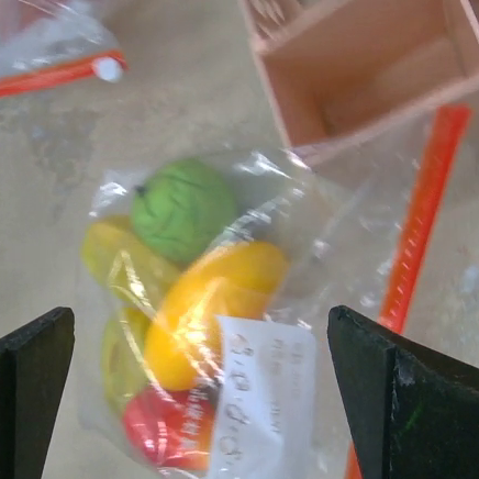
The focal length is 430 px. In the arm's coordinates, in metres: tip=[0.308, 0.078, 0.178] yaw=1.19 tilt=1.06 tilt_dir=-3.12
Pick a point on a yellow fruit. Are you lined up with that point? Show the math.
Yellow fruit: pixel (234, 280)
Going straight down, the gripper lands at: (342, 301)
Gap right in the image ≈ -0.041 m
Gap up in the image ≈ 0.014 m
Image right, in the arm's axes = (cos(yaw), sin(yaw)) = (cos(1.19), sin(1.19)) = (0.372, 0.928)
Image up, in the arm's axes = (-sin(yaw), cos(yaw)) = (-0.928, 0.372)
Move = gap right × image right + gap up × image up = -0.041 × (0.372, 0.928) + 0.014 × (-0.928, 0.372) = (-0.028, -0.033) m
Goal = tip + move = (0.308, 0.078) + (-0.028, -0.033) = (0.280, 0.045) m
Distance to move = √((-0.028)² + (-0.033)²) = 0.043 m
Lined up (within 0.02 m)? 0.043 ≥ 0.02, so no
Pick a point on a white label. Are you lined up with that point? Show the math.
White label: pixel (256, 477)
Going straight down, the gripper lands at: (342, 301)
Gap right in the image ≈ -0.017 m
Gap up in the image ≈ -0.084 m
Image right, in the arm's axes = (cos(yaw), sin(yaw)) = (cos(1.19), sin(1.19)) = (0.372, 0.928)
Image up, in the arm's axes = (-sin(yaw), cos(yaw)) = (-0.928, 0.372)
Move = gap right × image right + gap up × image up = -0.017 × (0.372, 0.928) + (-0.084) × (-0.928, 0.372) = (0.072, -0.047) m
Goal = tip + move = (0.308, 0.078) + (0.072, -0.047) = (0.380, 0.031) m
Distance to move = √(0.072² + (-0.047)²) = 0.086 m
Lined up (within 0.02 m)? 0.086 ≥ 0.02, so no
